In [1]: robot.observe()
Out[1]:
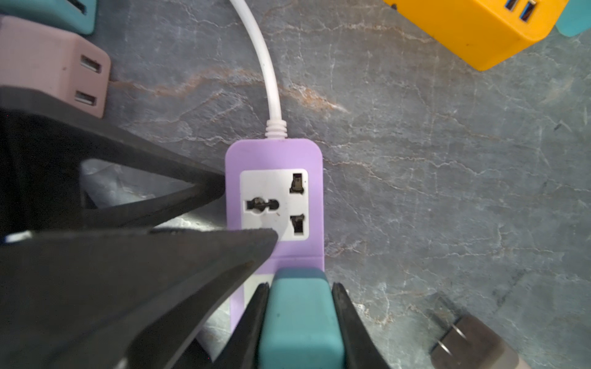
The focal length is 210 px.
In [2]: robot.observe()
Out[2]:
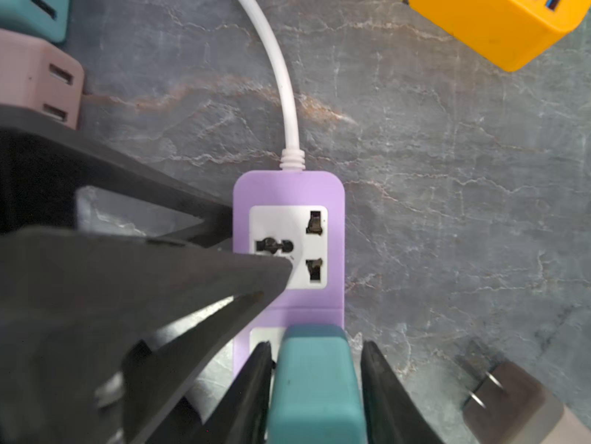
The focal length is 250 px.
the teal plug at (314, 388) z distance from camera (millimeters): 74
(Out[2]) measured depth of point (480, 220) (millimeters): 132
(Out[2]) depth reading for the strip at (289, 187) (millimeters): 108
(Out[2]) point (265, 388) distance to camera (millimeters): 83
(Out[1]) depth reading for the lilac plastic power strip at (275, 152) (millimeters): 103
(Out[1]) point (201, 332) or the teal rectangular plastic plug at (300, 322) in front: teal rectangular plastic plug at (300, 322)
